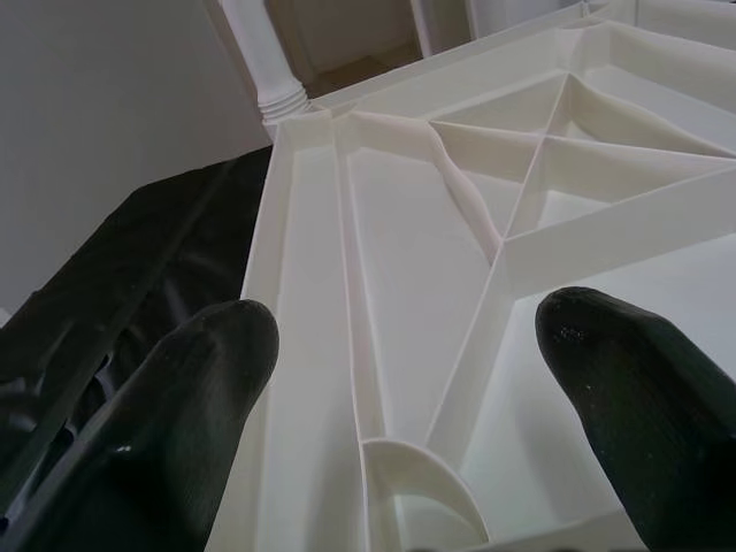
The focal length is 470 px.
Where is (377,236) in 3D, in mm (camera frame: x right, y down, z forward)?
(3, -19, 223)

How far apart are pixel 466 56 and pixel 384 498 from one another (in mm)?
307

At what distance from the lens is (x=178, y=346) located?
0.07 m

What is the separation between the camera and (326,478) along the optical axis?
0.13 m

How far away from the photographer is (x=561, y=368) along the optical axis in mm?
96

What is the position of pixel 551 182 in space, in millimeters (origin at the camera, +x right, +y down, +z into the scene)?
(81, -43, 212)

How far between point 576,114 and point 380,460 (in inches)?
8.82

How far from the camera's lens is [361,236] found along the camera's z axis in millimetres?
227

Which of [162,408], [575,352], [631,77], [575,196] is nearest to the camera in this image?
[162,408]

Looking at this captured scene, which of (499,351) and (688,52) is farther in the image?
(688,52)

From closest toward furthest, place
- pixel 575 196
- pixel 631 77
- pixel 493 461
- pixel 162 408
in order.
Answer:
1. pixel 162 408
2. pixel 493 461
3. pixel 575 196
4. pixel 631 77

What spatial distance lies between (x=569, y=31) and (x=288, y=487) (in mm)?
331

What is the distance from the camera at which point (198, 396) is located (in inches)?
2.68

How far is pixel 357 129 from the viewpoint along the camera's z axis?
324 mm

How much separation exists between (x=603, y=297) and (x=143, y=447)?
3.12 inches

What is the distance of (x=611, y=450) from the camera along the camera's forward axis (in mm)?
79

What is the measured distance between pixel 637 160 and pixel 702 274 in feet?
0.17

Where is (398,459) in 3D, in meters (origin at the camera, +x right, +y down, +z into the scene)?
(0.007, 0.045, 0.117)

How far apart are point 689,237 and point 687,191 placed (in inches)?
0.70

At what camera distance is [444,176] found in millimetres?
249

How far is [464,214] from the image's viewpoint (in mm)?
214

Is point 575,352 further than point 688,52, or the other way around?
point 688,52
